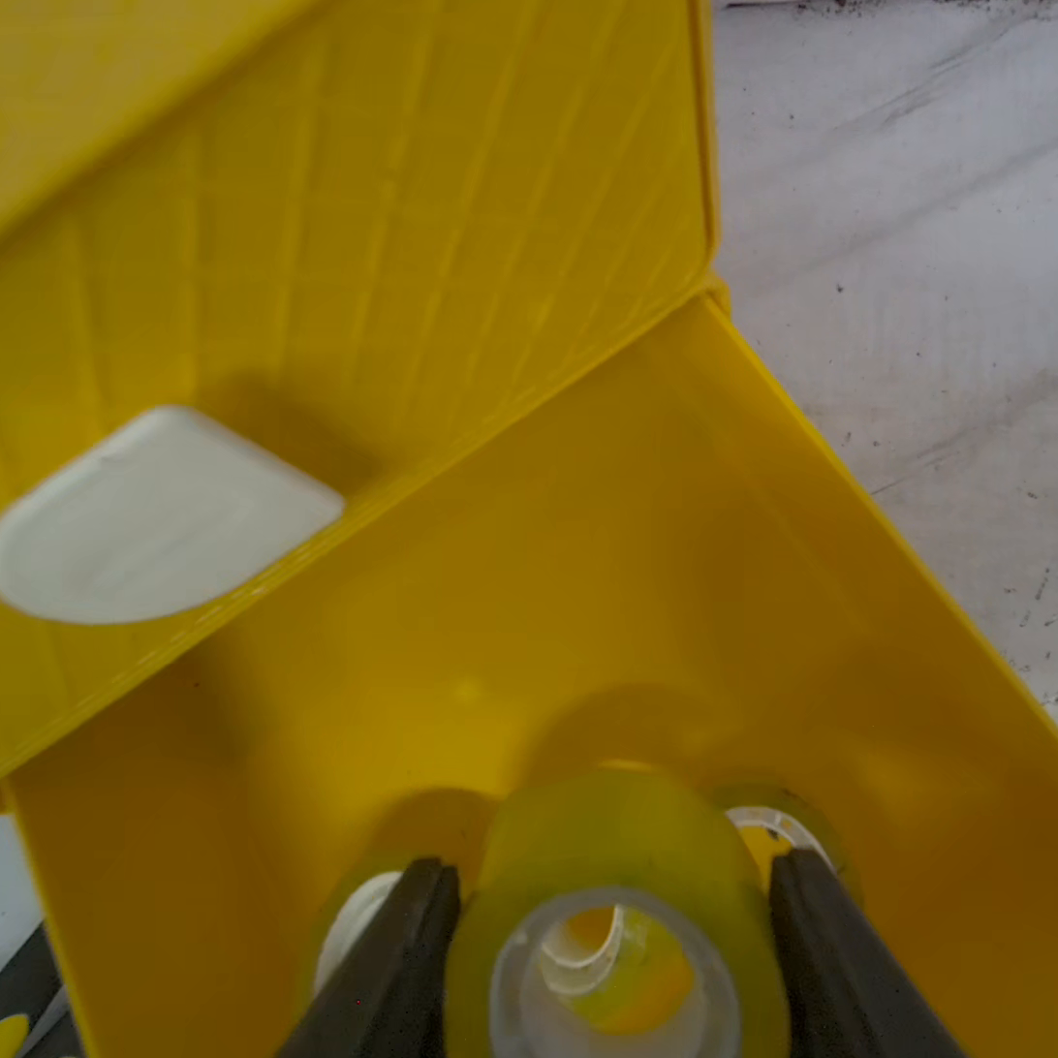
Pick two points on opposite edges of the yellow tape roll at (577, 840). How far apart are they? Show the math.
Physical size ~ 3.8 cm
Opposite edges: (453, 941), (772, 941)
Apparent size = 772 - 453 = 319 px
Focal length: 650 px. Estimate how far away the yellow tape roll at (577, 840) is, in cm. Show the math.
Distance from the camera = focal length * physical size / apparent size = 650 * 3.8 / 319 = 7.7 cm
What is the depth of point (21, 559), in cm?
7.8
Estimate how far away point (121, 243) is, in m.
0.065
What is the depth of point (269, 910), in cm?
17.9
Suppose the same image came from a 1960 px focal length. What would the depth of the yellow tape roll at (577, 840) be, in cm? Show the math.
Distance from the camera = focal length * physical size / apparent size = 1960 * 3.8 / 319 = 23.3 cm
